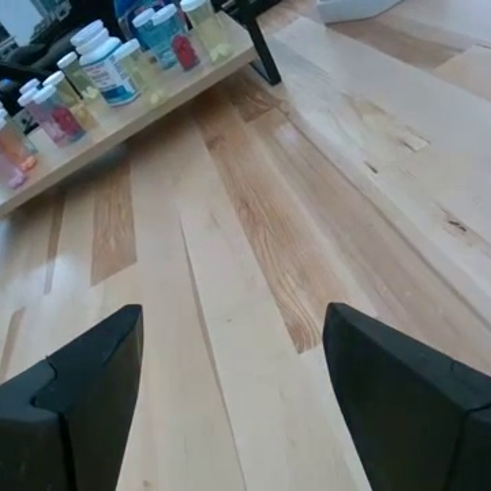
- How far left or right of the fingertips is the bottle at (104, 70) (inches)? Use a full sentence.
- To line the gripper up with the bottle at (104, 70), it needs to move 4.3 inches left.
- need the TCP aimed at the bottle at (104, 70), camera frame up or down? Use a full sentence.
- To be aimed dead at the bottle at (104, 70), I should move in my camera view up.
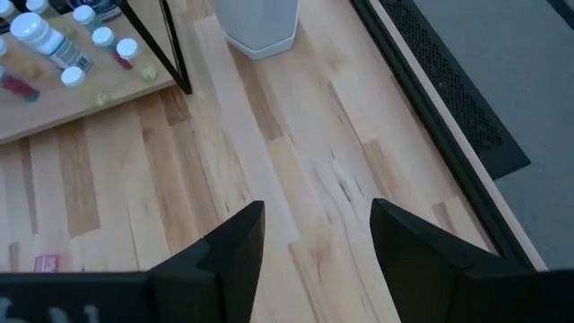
- How far left or right of the fingertips is the white cap at (73, 77) (inches)? Use a full sentence.
- To line the gripper up with the white cap at (73, 77), it needs to move 11.2 inches left.
- need the TCP aimed at the white cap at (73, 77), camera frame up or down? Use a full sentence.
- To be aimed dead at the white cap at (73, 77), I should move in my camera view up.
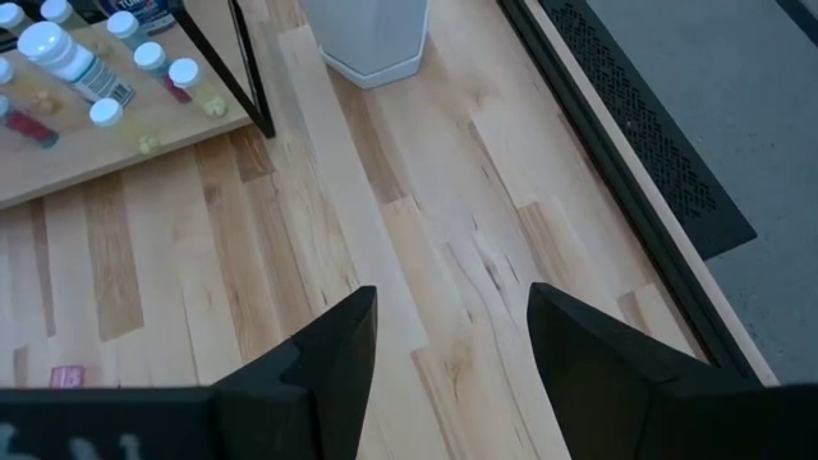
- How far left or right of the fingertips is the white cap at (106, 109) (inches)? Use a full sentence.
- To line the gripper up with the white cap at (106, 109), it needs to move 11.2 inches left.
- need the TCP aimed at the white cap at (106, 109), camera frame up or down? Use a full sentence.
- To be aimed dead at the white cap at (106, 109), I should move in my camera view up.
